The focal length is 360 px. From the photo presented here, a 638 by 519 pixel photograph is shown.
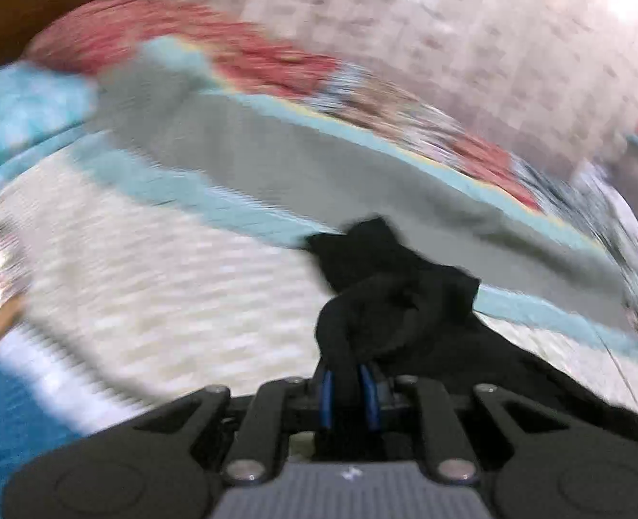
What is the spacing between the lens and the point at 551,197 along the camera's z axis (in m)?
0.99

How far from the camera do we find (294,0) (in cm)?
102.2

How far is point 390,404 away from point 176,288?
288mm

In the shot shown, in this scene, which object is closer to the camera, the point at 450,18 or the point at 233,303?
the point at 233,303

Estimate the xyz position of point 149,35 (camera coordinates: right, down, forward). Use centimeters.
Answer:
(-35.9, -46.1, 57.0)

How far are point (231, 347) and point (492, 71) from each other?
1.36 meters

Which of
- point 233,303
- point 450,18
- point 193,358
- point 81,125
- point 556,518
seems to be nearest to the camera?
point 556,518

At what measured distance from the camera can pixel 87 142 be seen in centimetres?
46.9

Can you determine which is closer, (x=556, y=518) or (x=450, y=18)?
(x=556, y=518)

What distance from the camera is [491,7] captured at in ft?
3.18

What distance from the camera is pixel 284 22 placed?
42.07 inches

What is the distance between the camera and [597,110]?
3.618ft

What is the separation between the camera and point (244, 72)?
0.78m

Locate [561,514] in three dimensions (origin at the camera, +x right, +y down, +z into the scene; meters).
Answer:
(0.037, 0.040, 0.036)

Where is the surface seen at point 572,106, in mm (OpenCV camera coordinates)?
(1038, -665, 1127)

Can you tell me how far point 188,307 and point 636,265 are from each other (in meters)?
1.17

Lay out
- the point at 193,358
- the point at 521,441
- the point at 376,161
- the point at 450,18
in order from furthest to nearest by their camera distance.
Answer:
1. the point at 450,18
2. the point at 376,161
3. the point at 193,358
4. the point at 521,441

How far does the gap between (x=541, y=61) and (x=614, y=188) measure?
585mm

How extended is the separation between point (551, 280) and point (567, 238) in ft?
0.48

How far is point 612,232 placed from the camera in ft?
2.97

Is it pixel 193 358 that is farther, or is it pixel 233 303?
pixel 233 303

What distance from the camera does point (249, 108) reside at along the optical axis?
64.0cm

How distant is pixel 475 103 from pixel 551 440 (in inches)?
56.38
